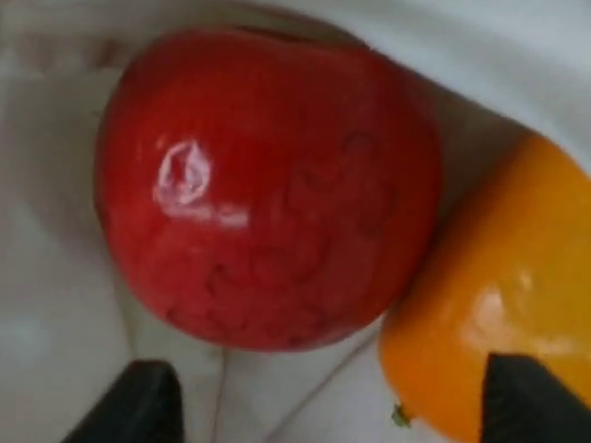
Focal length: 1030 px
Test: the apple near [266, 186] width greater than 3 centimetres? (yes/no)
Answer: yes
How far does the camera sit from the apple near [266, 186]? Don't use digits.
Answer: twenty centimetres
